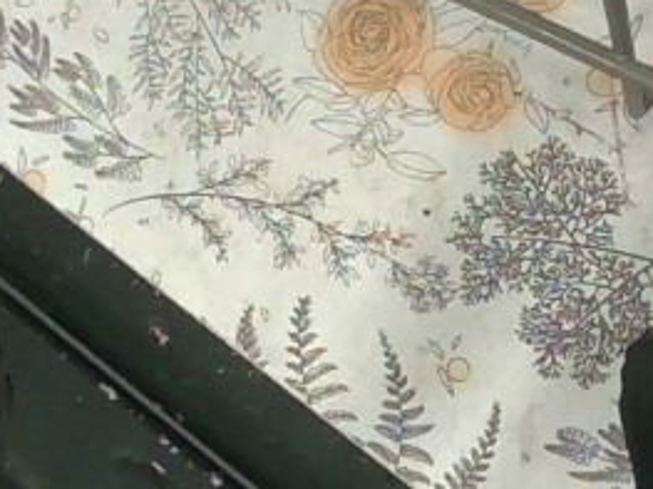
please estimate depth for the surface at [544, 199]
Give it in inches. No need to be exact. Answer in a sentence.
Measured from the camera, the surface at [544, 199] is 13 inches away.

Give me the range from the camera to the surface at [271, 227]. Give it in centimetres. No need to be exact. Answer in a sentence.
The distance from the camera to the surface at [271, 227] is 37 centimetres.

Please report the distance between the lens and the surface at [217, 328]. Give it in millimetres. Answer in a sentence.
The range from the camera to the surface at [217, 328] is 365 millimetres.

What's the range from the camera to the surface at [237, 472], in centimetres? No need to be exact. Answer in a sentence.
The camera sees the surface at [237, 472] at a depth of 36 centimetres.

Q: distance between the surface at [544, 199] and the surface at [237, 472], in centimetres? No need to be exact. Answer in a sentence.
The direct distance between the surface at [544, 199] and the surface at [237, 472] works out to 14 centimetres.

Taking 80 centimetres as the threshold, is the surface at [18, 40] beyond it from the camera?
no

